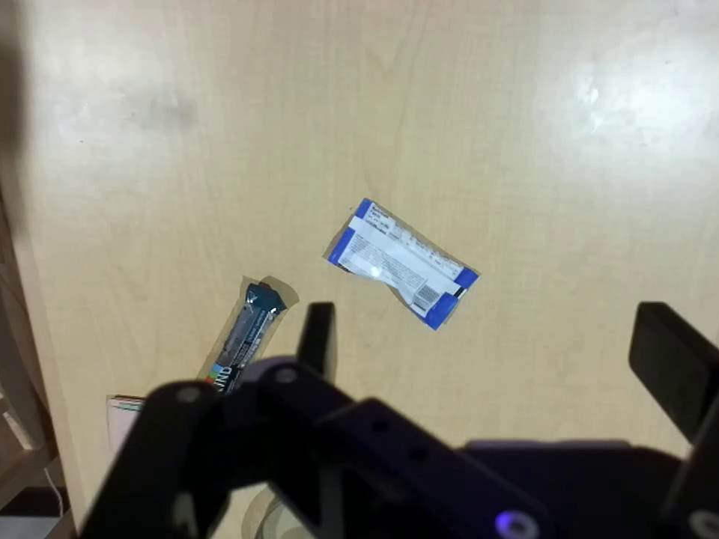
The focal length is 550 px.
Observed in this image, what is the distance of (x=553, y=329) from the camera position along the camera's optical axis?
0.573 m

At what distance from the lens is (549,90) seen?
488 millimetres

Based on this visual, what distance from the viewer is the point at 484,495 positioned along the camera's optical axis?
73 millimetres

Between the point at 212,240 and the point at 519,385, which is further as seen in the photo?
the point at 519,385

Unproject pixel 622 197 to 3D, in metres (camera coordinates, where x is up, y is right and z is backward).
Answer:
(0.070, 0.253, -0.520)

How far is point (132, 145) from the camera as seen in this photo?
20.66 inches

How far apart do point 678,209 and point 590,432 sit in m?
0.267

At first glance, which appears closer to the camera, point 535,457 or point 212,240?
point 535,457

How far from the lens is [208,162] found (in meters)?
0.526

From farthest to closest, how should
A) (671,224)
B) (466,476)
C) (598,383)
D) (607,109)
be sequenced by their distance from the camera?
(598,383) → (671,224) → (607,109) → (466,476)

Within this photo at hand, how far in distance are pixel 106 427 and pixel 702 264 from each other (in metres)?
0.670

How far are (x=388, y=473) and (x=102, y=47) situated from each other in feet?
1.717

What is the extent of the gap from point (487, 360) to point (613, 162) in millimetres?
239

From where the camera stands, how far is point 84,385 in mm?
623

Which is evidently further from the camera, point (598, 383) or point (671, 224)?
point (598, 383)

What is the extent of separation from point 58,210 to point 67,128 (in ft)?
0.270

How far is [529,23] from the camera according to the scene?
46.9 centimetres

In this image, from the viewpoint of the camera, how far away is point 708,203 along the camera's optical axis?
1.701 feet

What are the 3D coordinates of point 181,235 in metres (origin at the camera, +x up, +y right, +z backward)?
(0.034, -0.176, -0.555)

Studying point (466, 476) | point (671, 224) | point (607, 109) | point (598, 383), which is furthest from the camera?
point (598, 383)

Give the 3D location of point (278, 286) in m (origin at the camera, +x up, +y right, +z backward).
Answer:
(-0.017, -0.082, -0.570)

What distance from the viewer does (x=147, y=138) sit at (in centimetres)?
52.2

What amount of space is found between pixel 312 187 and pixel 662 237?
13.71 inches
